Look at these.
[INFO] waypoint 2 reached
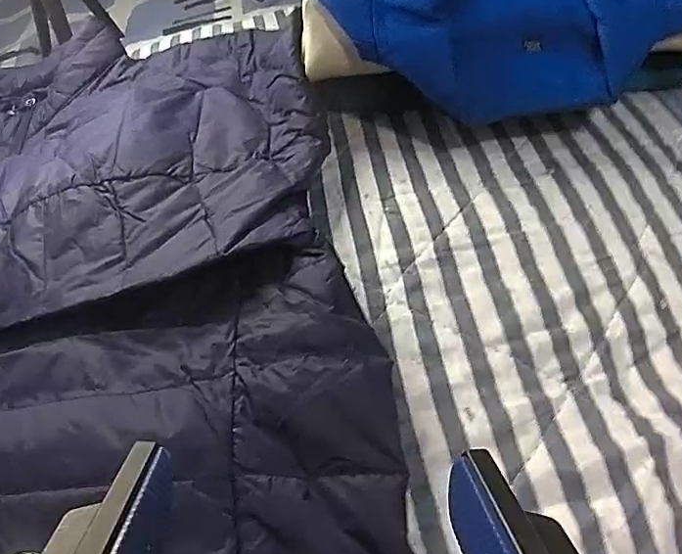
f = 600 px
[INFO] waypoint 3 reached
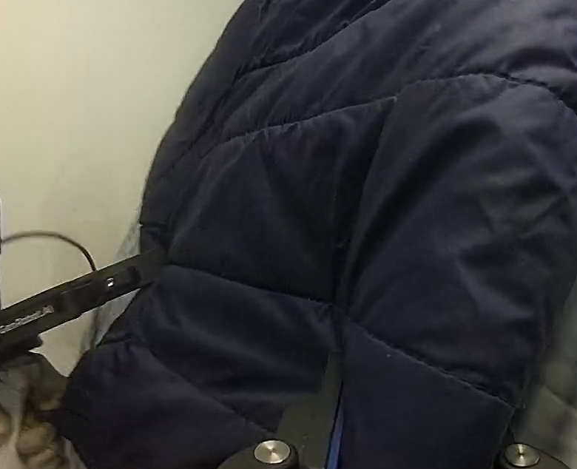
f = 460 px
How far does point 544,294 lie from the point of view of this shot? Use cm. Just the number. 8.2
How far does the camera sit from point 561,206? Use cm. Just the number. 8.4
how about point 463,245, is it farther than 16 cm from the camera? no
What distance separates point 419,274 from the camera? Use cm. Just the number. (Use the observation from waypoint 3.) 9.5
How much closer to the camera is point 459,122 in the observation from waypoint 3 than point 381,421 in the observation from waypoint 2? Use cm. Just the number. 18.5
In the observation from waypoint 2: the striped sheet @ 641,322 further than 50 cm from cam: no
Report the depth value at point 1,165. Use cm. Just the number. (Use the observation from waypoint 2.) 47.7
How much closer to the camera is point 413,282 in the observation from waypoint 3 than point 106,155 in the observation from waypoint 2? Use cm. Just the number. 34.6
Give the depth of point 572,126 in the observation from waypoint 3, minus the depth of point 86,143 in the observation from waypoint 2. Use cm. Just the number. -37.2
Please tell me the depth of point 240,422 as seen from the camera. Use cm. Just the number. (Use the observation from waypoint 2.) 28.7
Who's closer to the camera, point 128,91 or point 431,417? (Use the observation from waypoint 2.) point 431,417
